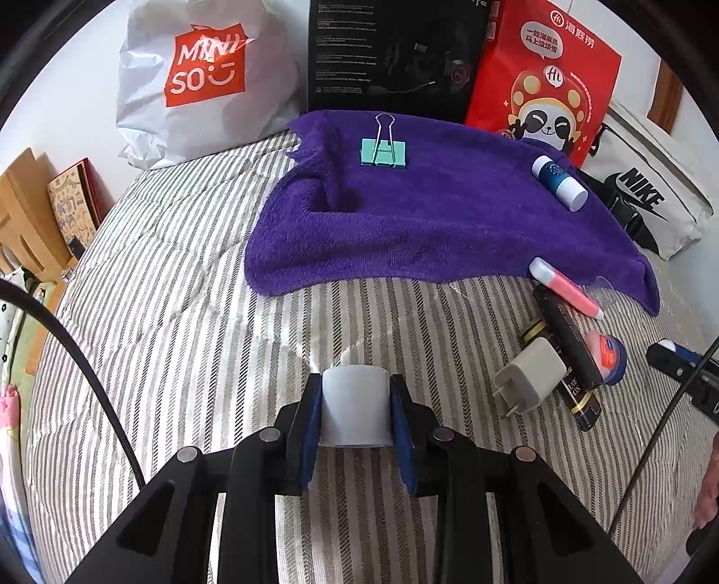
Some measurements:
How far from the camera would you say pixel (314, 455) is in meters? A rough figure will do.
Approximately 0.08 meters.

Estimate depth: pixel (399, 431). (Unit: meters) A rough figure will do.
Approximately 0.09 meters.

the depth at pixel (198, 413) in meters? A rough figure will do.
0.11 meters.

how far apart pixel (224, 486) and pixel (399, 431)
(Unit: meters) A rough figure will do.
Roughly 0.06 meters.

